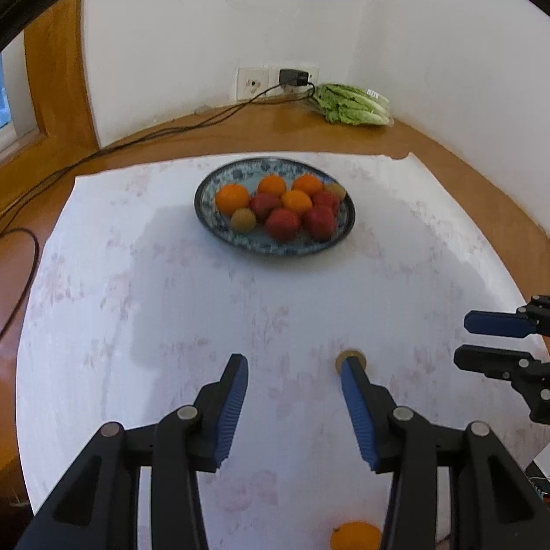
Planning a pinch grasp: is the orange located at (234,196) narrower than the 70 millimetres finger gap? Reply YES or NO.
YES.
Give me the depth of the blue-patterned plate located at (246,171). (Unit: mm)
312
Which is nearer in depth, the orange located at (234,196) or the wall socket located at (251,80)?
orange
